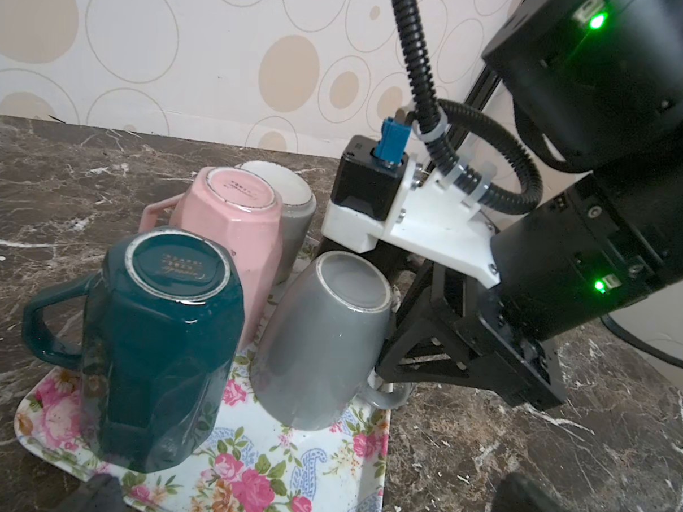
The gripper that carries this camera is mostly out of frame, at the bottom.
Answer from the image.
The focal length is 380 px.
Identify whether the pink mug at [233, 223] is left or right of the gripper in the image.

left

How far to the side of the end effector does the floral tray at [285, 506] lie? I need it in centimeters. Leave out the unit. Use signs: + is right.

-1.1

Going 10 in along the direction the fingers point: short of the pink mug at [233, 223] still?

No.

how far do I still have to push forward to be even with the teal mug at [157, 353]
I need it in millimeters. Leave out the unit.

73

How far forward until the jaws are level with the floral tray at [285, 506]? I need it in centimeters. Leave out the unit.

8.8

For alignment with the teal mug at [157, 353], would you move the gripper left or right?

left

